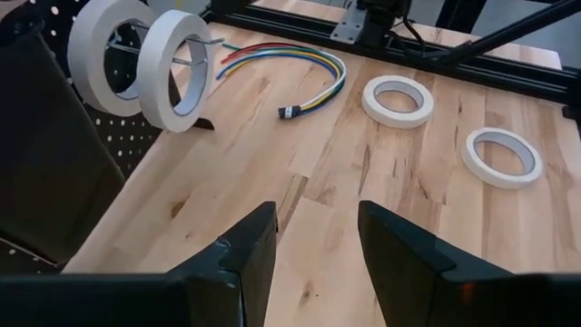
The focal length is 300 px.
To avoid crossing, the arm entering from the image's right edge should take which object, the outermost roll at (178,25) or the white tape roll at (505,181)? the white tape roll
To drag the outermost roll at (178,25) away from the white tape roll at (505,181), should I pull it leftward in the picture? yes
If the picture were mirrored top-to-bottom, would the white tape roll at (505,181) then sit nearer the top edge than the outermost roll at (178,25)? yes
Would the white tape roll at (505,181) need a longer hook than the outermost roll at (178,25) to pull it in to the camera? yes
